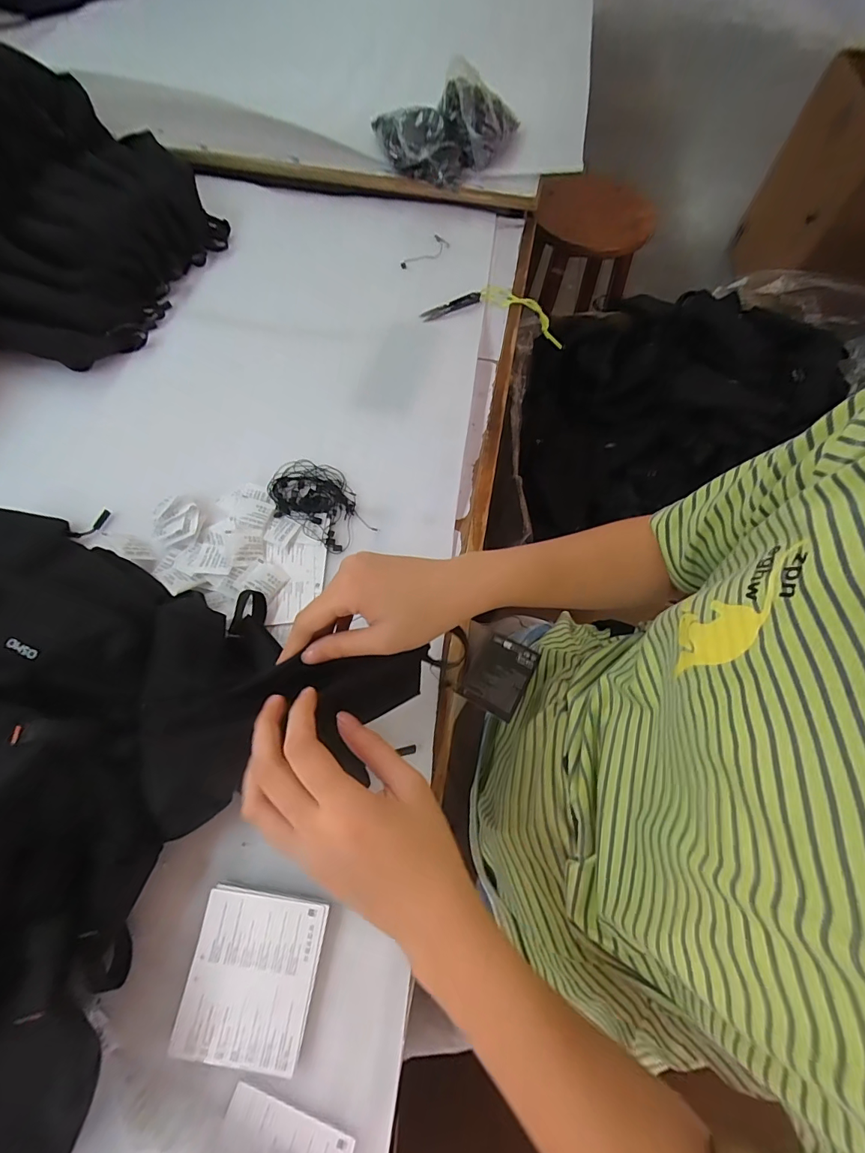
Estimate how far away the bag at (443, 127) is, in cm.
68.0
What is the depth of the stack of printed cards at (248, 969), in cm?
33.3
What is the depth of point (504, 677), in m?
0.396
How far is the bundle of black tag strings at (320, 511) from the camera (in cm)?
51.2
